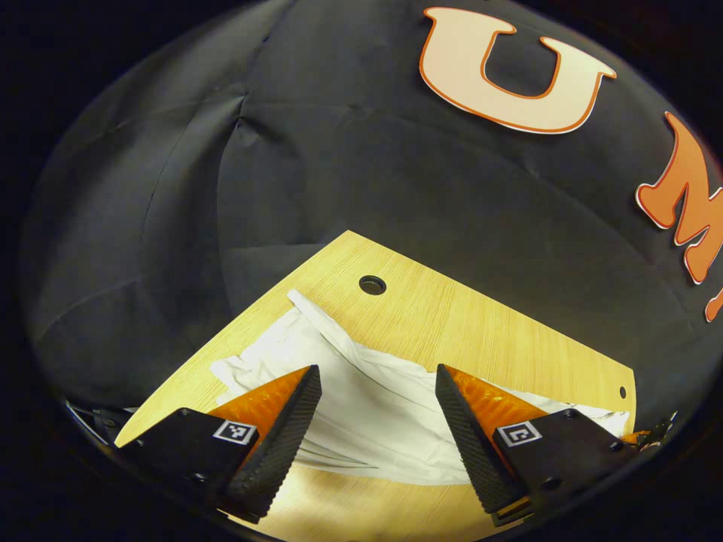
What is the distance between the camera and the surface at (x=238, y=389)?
26.0cm
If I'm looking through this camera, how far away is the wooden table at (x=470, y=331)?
44.6cm
